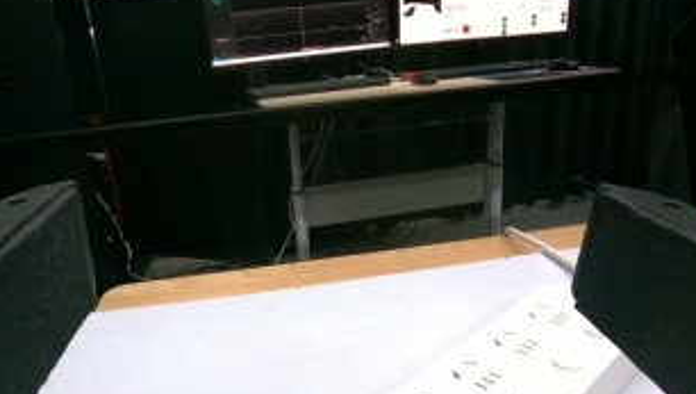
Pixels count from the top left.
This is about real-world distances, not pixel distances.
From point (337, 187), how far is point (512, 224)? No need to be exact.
about 1.2 m
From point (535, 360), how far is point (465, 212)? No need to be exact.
about 2.4 m
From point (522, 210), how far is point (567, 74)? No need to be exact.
about 1.5 m
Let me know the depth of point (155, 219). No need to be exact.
about 2.1 m
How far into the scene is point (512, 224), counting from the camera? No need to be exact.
about 2.6 m
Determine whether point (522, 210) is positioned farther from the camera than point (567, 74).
yes
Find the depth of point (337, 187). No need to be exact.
about 1.9 m
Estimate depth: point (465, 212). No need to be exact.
about 2.7 m
